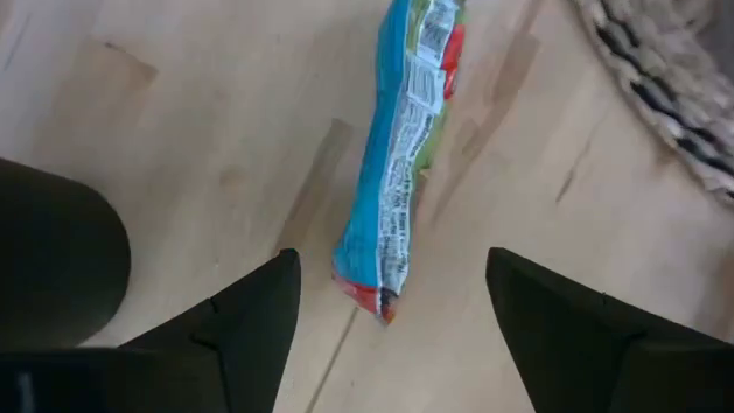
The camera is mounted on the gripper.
* **the multicoloured granola bar at pixel (406,148) z distance from camera:** 5.5in
* **the wooden table at pixel (170,148) camera distance:** 6.9in
* **farthest of the spot at (71,203) and the spot at (41,53):** the spot at (41,53)
* **more distant of the spot at (544,194) / the spot at (71,111):** the spot at (71,111)
